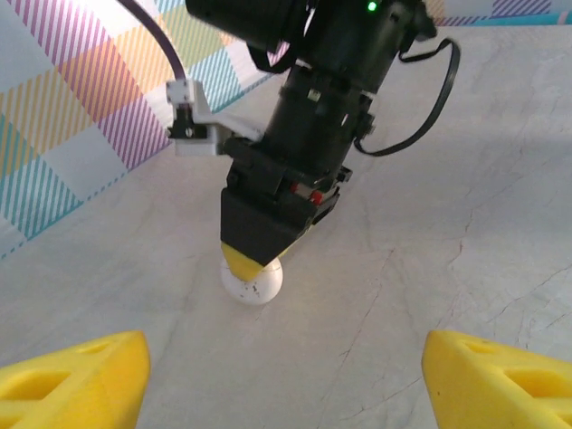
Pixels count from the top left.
Input: How much distance separates the camera from point (x=548, y=367)?
Output: about 69 mm
Input: How much distance separates the camera from point (x=105, y=66)?
Output: about 515 mm
Input: How much distance separates the camera from point (x=37, y=319)?
Output: about 367 mm
Input: How much distance separates the camera from point (x=60, y=42)?
Output: about 471 mm
Input: How much distance separates the camera from point (x=43, y=41)?
Output: about 459 mm
Input: How much distance separates the camera from point (x=214, y=253)?
Output: about 364 mm
Input: how far is it point (x=43, y=41) to point (x=60, y=42)
Output: about 19 mm
Input: What's the camera depth reading for point (x=481, y=58)?
Output: about 508 mm
